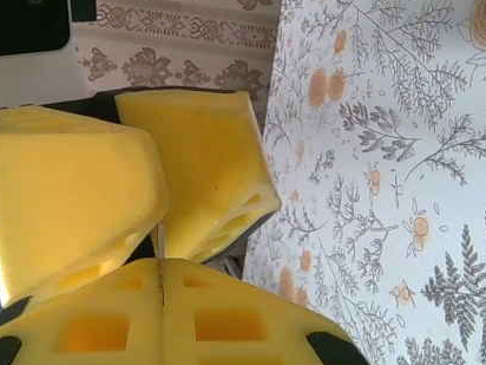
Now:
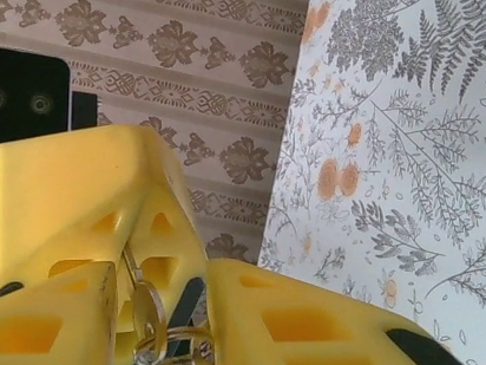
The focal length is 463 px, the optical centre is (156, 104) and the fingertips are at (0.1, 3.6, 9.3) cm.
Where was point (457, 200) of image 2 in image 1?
[432, 87]
